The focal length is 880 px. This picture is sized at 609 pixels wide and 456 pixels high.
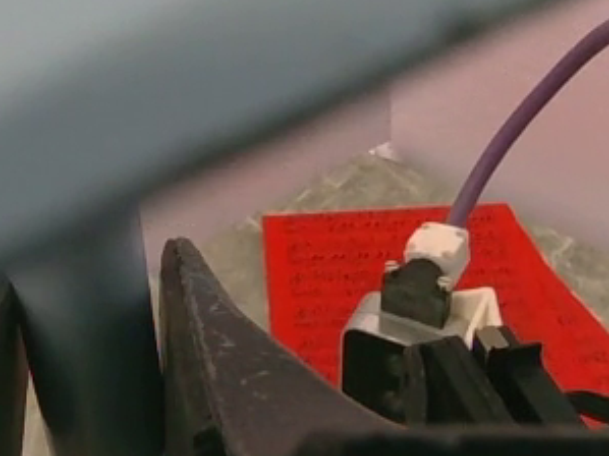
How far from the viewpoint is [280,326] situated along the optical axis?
687 millimetres

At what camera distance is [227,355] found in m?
0.094

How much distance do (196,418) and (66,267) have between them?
4.0cm

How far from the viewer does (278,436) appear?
74mm

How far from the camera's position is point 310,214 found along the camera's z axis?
2.625 ft

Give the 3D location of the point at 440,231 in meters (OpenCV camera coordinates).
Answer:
(0.048, 0.000, 0.339)

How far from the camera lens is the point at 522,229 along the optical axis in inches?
30.68

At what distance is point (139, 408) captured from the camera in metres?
0.127

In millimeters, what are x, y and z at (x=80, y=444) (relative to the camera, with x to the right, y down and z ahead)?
(-33, 32, 127)

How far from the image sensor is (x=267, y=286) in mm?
726

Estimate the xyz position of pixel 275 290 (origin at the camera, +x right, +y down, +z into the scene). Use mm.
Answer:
(-26, 49, 721)

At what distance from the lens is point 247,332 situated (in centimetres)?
10.1

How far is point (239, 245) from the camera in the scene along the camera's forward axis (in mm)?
773

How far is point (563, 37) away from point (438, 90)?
0.140m
